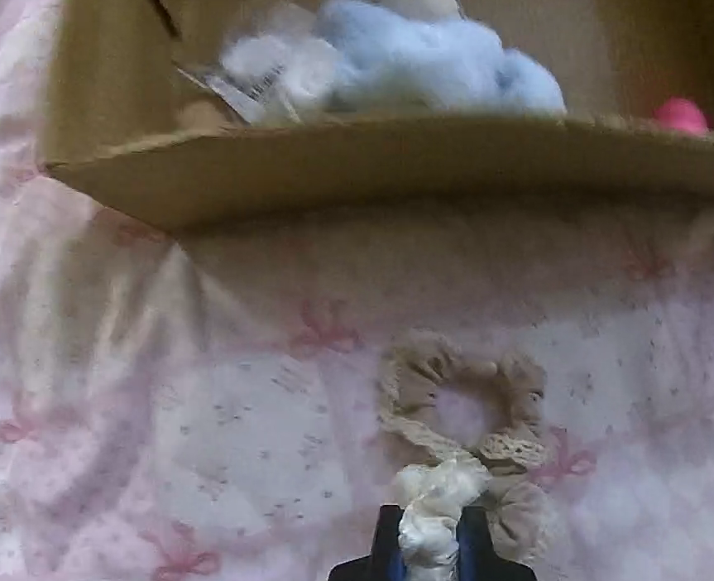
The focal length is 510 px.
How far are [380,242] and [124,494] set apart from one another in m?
0.126

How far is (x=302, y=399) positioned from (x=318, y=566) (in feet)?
0.176

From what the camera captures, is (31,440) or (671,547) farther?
(31,440)

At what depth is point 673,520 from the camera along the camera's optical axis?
136 mm

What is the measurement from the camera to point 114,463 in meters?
0.152

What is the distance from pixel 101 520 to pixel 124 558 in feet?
0.050

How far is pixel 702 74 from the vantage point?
21.6 centimetres

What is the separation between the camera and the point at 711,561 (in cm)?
12.2

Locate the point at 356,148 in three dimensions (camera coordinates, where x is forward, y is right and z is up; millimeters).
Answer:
(125, -1, 36)

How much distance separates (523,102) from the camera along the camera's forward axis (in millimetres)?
149

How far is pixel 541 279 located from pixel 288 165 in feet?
0.336

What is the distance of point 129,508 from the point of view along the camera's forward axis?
0.481 ft

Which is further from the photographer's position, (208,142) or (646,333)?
(646,333)

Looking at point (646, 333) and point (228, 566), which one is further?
point (646, 333)

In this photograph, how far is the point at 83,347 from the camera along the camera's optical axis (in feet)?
0.548

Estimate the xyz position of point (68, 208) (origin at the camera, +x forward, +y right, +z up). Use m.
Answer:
(0.184, -0.118, 0.038)

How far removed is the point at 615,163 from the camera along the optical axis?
0.473ft
